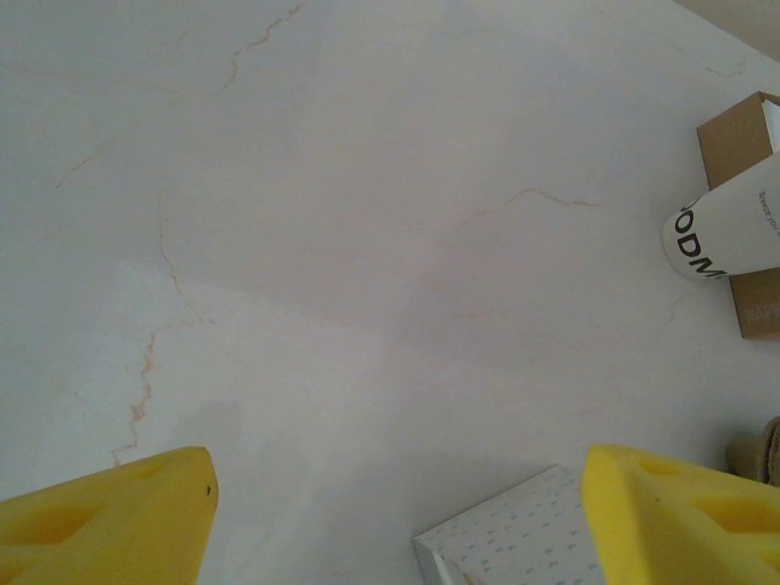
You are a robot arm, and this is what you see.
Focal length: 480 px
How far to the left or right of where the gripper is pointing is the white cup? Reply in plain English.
0.240 m right, more or less.
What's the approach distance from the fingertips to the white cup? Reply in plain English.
0.263 m along the approach axis.
